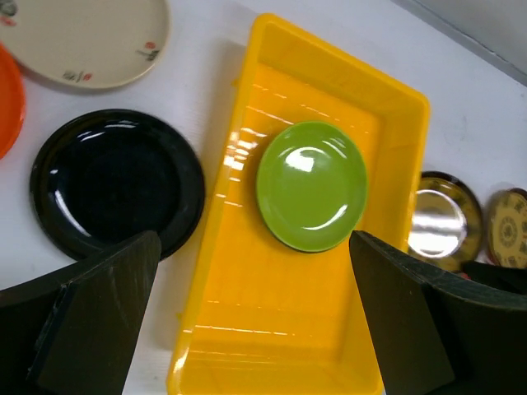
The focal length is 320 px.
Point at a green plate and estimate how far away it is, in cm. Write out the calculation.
Location: (311, 185)
Edge pixels: (312, 121), (312, 252)
Size in the image = 252 - 121 = 131 px
Real size ≈ 15.1 cm
Depth = focal length × real size / size in the image = 320 × 15.1 / 131 = 36.9 cm
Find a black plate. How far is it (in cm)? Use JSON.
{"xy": [115, 181], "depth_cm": 30.2}
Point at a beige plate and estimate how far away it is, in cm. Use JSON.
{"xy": [82, 37], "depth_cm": 29.5}
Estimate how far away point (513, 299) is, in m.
0.069
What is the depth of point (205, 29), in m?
0.346
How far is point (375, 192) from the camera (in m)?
0.430
